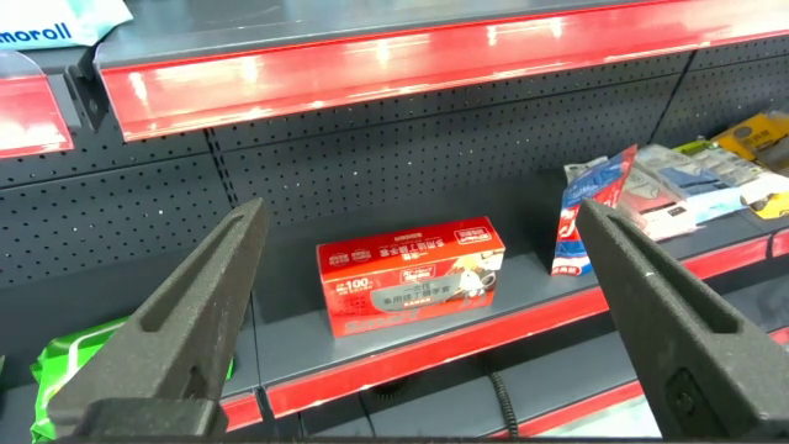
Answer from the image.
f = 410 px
Operator: Estimate the actual length of the red box. Answer in m. Answer in JSON.
Robot: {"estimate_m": 0.234}
Operator: Depth reading at the red box (m)? Answer in JSON.
Robot: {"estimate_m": 0.515}
